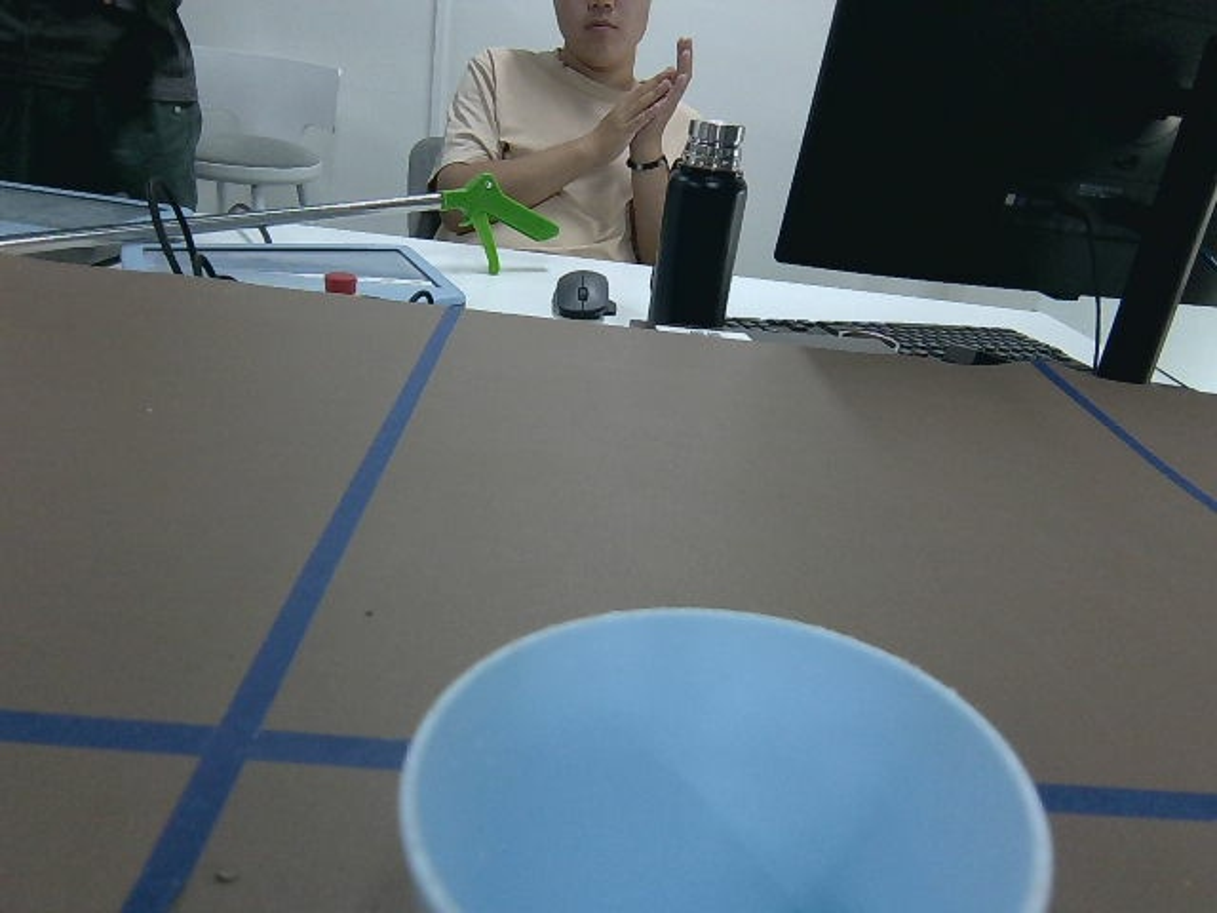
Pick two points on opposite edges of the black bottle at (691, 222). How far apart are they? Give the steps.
Actual size: about 6.5 cm
Opposite edges: (664, 218), (739, 230)
Size in the image = sqrt((739 - 664)^2 + (230 - 218)^2) = 76 px
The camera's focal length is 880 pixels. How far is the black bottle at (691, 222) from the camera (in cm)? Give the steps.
Depth = focal length * actual size / size in the image = 880 * 6.5 / 76 = 75.3 cm
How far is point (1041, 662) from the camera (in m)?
0.291
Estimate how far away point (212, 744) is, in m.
0.214
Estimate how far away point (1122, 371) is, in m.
0.678
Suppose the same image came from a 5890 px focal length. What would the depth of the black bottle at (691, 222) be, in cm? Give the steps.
Depth = focal length * actual size / size in the image = 5890 * 6.5 / 76 = 503.8 cm
